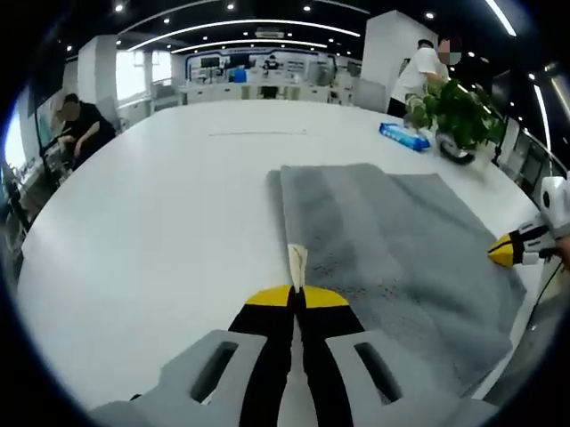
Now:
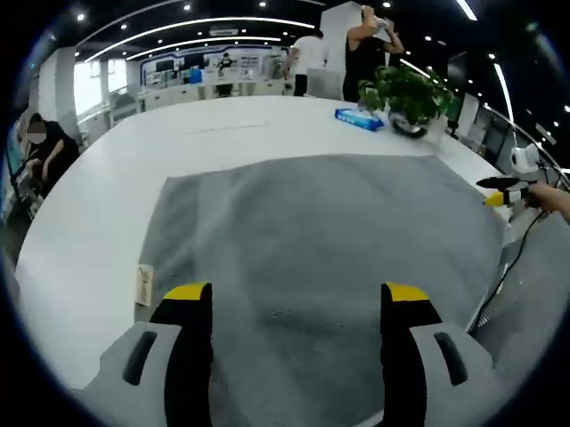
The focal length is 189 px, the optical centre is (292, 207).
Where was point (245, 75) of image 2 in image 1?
[291, 79]
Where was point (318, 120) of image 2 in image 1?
[362, 133]
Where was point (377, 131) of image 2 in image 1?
[423, 152]
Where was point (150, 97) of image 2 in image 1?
[193, 91]
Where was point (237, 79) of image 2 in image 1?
[282, 82]
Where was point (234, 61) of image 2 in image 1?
[281, 65]
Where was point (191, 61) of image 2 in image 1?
[237, 61]
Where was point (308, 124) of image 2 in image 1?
[351, 137]
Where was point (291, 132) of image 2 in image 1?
[332, 143]
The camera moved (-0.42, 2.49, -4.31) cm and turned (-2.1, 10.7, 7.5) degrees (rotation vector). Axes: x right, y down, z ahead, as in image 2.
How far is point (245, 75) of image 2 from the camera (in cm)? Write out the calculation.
Same point in image 1: (291, 79)
Lens distortion: too large to triangulate
Depth ≈ 249.8 cm
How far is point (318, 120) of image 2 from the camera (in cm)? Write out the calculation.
Same point in image 1: (362, 133)
Lens distortion: too large to triangulate
Depth ≈ 56.5 cm
